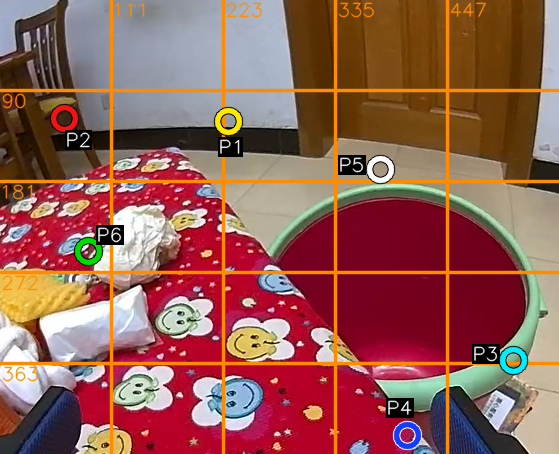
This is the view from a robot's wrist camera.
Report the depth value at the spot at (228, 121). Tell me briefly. Around 1.9 m.
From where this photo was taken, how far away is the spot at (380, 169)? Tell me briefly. Somewhere near 1.7 m.
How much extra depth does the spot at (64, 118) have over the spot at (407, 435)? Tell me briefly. The spot at (64, 118) is farther by 1.5 m.
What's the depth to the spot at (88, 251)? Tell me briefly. Roughly 0.3 m.
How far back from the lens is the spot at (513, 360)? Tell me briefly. Roughly 0.2 m.
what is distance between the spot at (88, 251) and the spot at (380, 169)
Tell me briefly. My estimate is 1.5 m.
